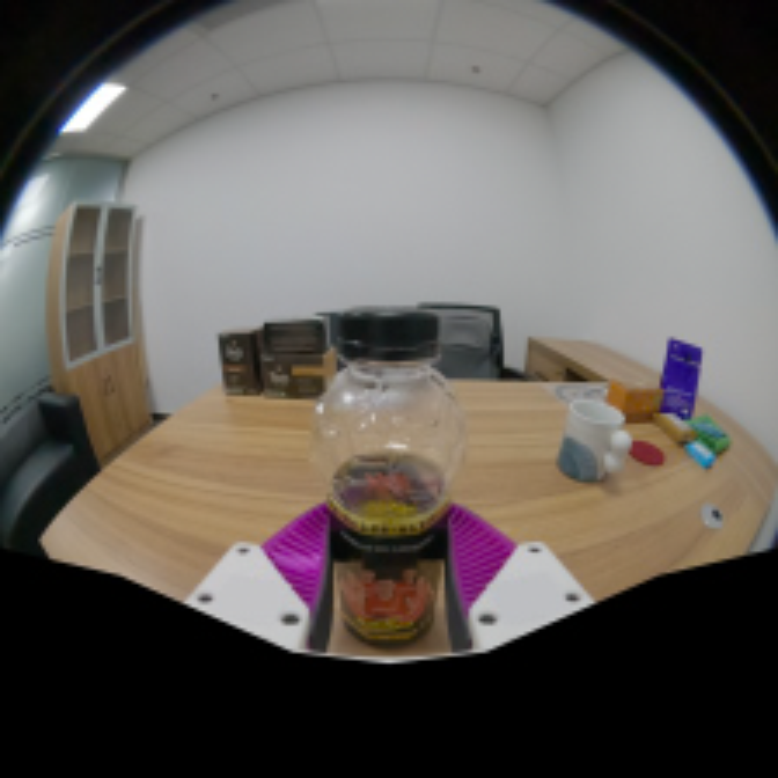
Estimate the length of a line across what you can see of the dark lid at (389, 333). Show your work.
True size ≈ 1.6 cm
Endpoints: (388, 358), (391, 310)
Size in the image = √((391 − 388)² + (358 − 310)²) = 48 px
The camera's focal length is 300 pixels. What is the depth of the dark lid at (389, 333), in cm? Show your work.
Distance = focal length × true size ÷ size in the image = 300 × 1.6 ÷ 48 = 10.0 cm
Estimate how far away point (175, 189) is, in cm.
143.8
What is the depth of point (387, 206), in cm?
158.0
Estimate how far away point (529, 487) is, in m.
0.35
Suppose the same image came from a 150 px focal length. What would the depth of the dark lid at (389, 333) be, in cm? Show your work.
Distance = focal length × true size ÷ size in the image = 150 × 1.6 ÷ 48 = 5.0 cm
